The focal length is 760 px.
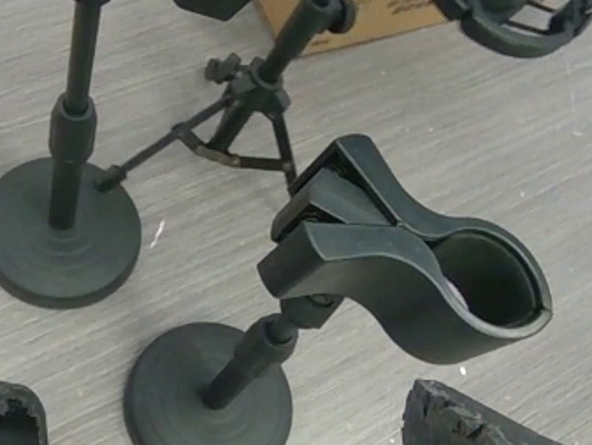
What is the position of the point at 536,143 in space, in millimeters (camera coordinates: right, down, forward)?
(202, -65, 691)

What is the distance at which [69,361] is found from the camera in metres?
0.47

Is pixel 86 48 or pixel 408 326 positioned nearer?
pixel 408 326

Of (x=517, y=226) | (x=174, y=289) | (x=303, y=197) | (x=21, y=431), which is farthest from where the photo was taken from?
(x=517, y=226)

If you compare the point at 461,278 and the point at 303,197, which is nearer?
the point at 303,197

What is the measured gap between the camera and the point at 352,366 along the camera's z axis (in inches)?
20.99

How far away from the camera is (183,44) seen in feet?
2.02

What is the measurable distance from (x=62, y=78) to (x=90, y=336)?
20.5 cm

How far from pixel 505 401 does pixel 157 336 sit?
0.841ft

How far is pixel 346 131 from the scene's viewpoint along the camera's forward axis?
0.63 m

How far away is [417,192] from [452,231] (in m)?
0.35

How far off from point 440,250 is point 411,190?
34.7 centimetres

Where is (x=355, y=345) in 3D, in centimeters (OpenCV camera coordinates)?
(4.1, 8.8, 54.2)

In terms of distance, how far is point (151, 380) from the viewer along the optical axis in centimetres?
46.4

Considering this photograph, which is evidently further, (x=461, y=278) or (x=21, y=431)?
(x=461, y=278)

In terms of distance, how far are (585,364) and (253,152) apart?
0.981ft

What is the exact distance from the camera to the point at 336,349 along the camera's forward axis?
536 mm

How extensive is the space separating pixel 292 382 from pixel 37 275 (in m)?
0.18

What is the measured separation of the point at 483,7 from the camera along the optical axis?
1.040 feet

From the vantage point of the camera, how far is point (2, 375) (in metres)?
0.45

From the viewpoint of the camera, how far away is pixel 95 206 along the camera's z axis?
506mm

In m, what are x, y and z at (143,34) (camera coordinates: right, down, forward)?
(-0.122, -0.148, 0.606)

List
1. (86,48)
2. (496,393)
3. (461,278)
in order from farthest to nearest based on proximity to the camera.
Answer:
(496,393) > (86,48) > (461,278)
